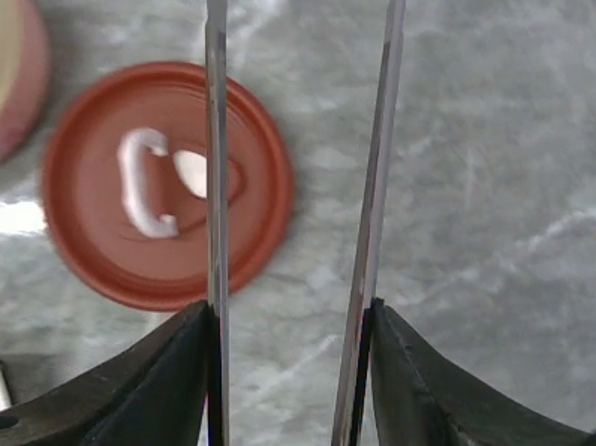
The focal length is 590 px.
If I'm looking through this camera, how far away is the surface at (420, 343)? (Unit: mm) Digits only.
113
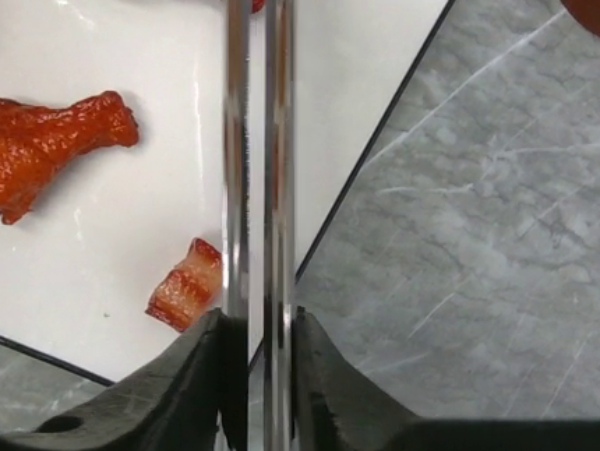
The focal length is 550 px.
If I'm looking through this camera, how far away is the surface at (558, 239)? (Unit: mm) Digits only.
271
